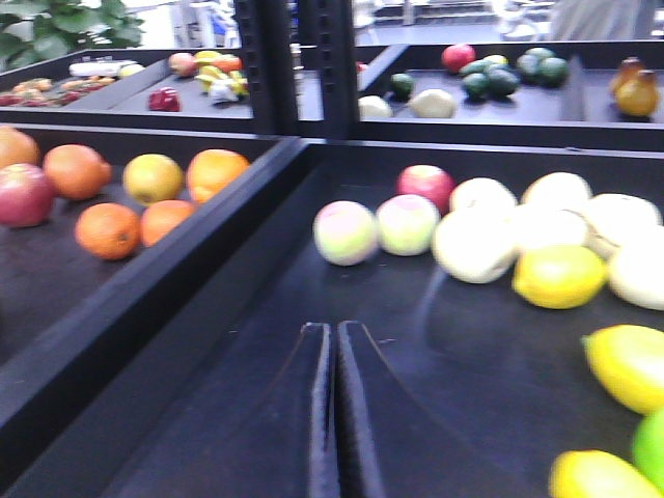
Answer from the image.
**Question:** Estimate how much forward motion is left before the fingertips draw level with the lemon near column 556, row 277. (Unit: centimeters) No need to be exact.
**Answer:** 35 centimeters from the fingertips.

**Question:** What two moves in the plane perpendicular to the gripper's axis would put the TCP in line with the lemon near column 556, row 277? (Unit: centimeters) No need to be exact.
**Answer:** Go 23 centimeters right and 15 centimeters down.

